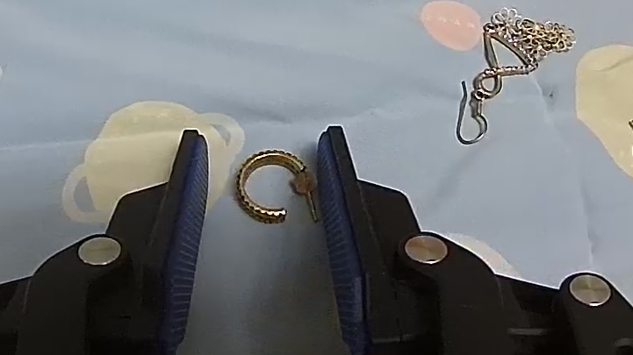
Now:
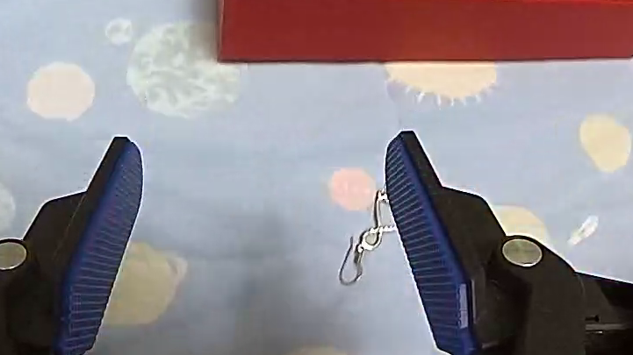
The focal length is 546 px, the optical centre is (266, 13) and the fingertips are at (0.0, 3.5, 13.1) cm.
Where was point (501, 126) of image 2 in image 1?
out of view
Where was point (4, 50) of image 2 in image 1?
out of view
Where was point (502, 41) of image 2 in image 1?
out of view
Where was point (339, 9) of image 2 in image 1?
out of view
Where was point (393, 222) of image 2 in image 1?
[515, 61]
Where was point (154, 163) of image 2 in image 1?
[188, 4]
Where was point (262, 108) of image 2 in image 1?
out of view
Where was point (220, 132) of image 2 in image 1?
out of view
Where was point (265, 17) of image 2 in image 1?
out of view
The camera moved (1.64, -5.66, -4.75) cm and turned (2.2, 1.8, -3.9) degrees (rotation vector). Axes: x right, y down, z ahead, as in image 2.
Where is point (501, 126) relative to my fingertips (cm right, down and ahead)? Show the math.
Match in image 1: out of view, so can't triangulate
Depth ≈ 23.1 cm
Right of the camera ≈ 10.8 cm
Down from the camera ≈ 5.2 cm
Offset = (right, down, depth) - fingertips = (10.8, 5.2, 23.1) - (0.0, 3.5, 13.1) = (10.8, 1.7, 10.0) cm
If I closed now, would that point be between the fingertips? no
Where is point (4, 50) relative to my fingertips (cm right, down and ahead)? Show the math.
Match in image 1: out of view, so can't triangulate
Depth ≈ 22.5 cm
Right of the camera ≈ -11.8 cm
Down from the camera ≈ 1.6 cm
Offset = (right, down, depth) - fingertips = (-11.8, 1.6, 22.5) - (0.0, 3.5, 13.1) = (-11.8, -1.9, 9.4) cm
If I closed now, would that point be between the fingertips? no
